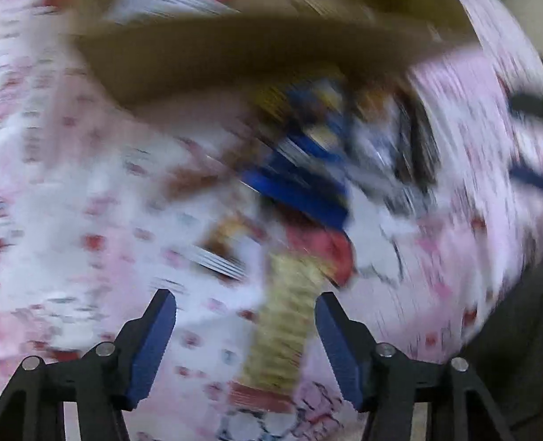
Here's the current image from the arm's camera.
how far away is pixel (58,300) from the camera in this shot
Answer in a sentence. I'd say 12.2 cm.
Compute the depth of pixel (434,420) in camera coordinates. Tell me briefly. Maybe 5.5 cm.
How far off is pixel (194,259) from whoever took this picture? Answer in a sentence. I'd say 14.7 cm.
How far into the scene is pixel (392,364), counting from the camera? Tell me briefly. About 6.7 cm.
